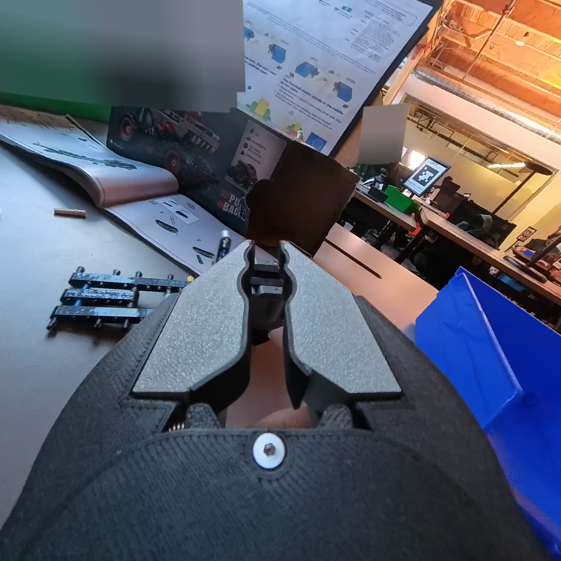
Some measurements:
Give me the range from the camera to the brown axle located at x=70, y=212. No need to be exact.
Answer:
The camera is 9 in from the brown axle located at x=70, y=212.
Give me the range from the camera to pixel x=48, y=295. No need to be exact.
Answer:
The camera is 7 in from pixel x=48, y=295.
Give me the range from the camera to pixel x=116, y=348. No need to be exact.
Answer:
The camera is 3 in from pixel x=116, y=348.
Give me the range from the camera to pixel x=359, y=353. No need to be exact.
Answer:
The camera is 3 in from pixel x=359, y=353.
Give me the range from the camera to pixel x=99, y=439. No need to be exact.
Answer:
The camera is 2 in from pixel x=99, y=439.
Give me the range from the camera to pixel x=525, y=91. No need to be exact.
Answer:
The camera is 198 in from pixel x=525, y=91.
